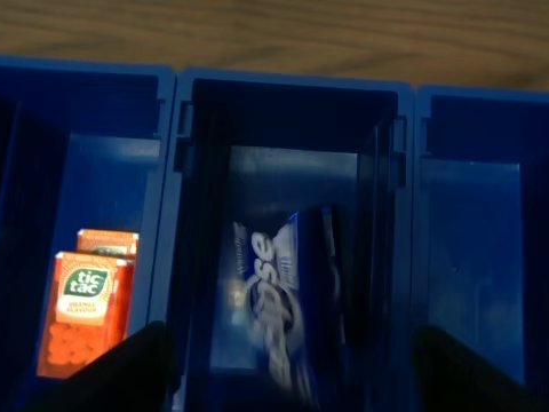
To put the orange packs at pixel (88,308) where the blue pack at pixel (281,291) is, should it go right or left in the photo?

right

Is the straight-line separation between the blue tray at pixel (294,84) and the gripper's fingertips at most 20 cm?

yep

Picture-wise, does getting the blue tray at pixel (294,84) to the orange packs at pixel (88,308) require moving it down or up?

down

